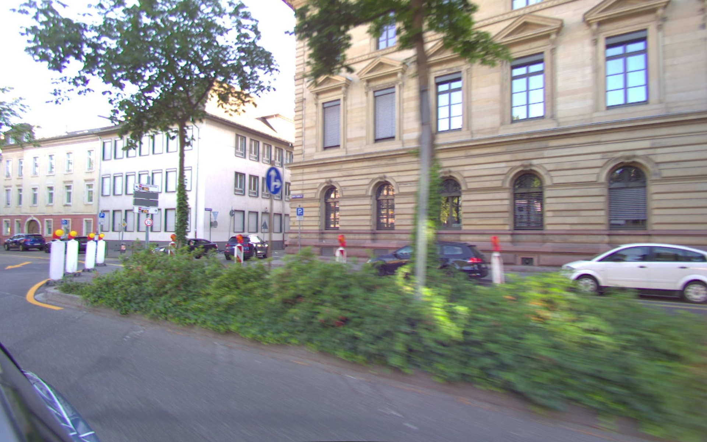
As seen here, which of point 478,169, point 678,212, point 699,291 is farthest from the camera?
point 478,169

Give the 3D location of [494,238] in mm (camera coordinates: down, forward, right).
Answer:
(338, 6626, 2638)

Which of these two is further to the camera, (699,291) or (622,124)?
(622,124)

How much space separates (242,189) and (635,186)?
29707mm

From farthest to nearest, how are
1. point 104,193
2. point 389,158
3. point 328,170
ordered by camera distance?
point 104,193, point 328,170, point 389,158

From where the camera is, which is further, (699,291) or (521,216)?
(521,216)

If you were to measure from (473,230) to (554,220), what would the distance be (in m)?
3.21

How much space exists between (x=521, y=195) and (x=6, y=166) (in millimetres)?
55545

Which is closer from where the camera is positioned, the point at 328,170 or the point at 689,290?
the point at 689,290

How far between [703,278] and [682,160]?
568 cm

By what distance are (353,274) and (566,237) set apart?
894cm

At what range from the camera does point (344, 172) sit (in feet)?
67.3

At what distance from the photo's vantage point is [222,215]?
1281 inches

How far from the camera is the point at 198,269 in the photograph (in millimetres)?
7622

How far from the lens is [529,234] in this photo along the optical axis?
15643 mm

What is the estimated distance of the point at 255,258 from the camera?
652 cm

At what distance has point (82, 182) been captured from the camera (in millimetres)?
37975

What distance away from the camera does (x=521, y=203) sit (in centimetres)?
1607

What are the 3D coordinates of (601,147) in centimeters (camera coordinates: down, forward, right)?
(-271, 1412, 974)

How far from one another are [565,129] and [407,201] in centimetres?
729

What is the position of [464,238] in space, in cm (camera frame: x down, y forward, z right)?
(82, 1678, 531)

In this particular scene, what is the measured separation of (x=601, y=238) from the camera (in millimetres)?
13985

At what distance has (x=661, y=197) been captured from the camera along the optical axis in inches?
518
